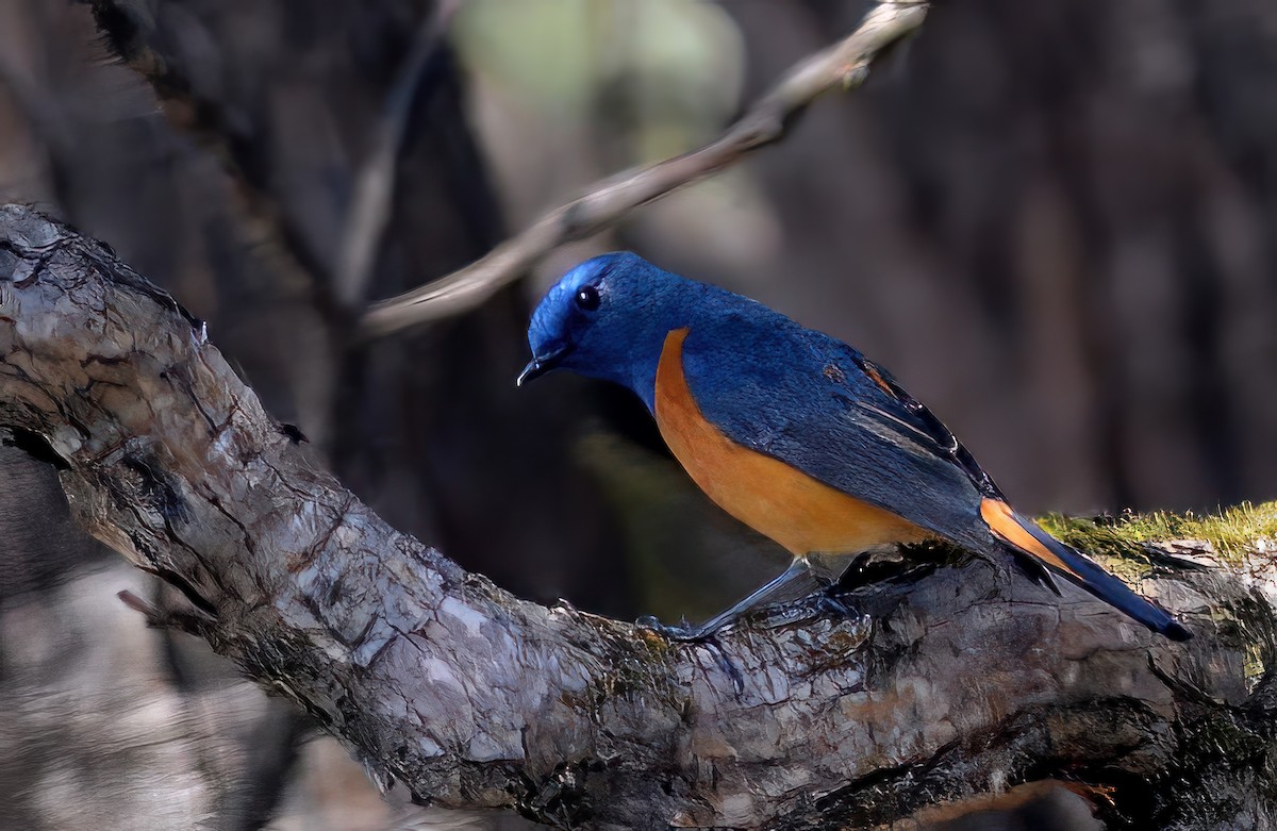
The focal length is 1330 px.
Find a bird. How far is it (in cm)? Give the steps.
Location: (793, 430)
Edge pixels: (548, 293), (1181, 640)
Size in pixels = sqrt((1181 - 548)**2 + (640 - 293)**2) = 722 px
Actual size ~ 13.0 cm
Distance from the camera = focal length * actual size / size in pixels = 1330 * 13.0 / 722 = 23.9 cm
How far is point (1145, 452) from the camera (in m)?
0.30
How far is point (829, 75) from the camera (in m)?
0.29
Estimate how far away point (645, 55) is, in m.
0.29
